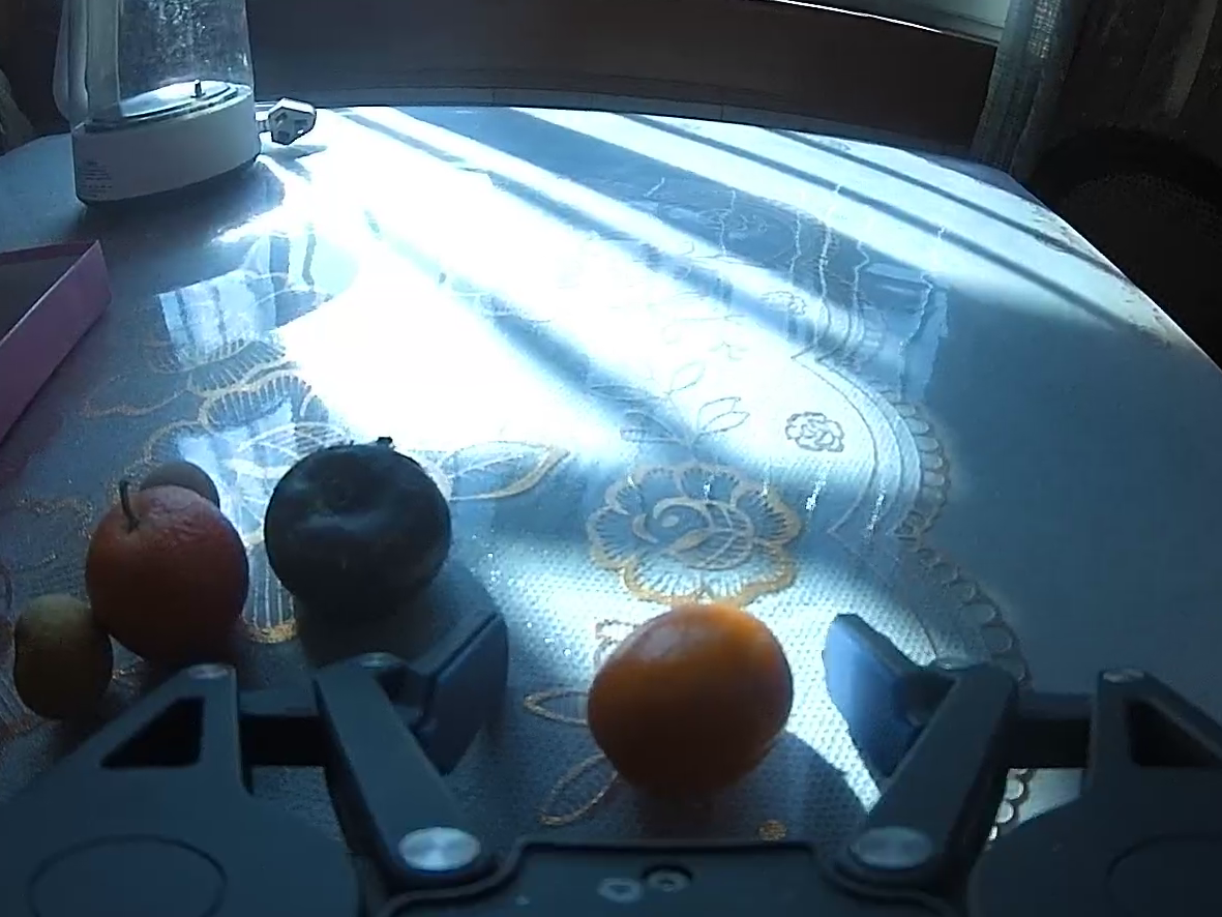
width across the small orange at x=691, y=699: 3.8 cm.
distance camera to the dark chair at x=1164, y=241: 87.7 cm.
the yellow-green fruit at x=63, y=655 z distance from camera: 12.1 cm.
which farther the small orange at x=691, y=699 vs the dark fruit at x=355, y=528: The dark fruit.
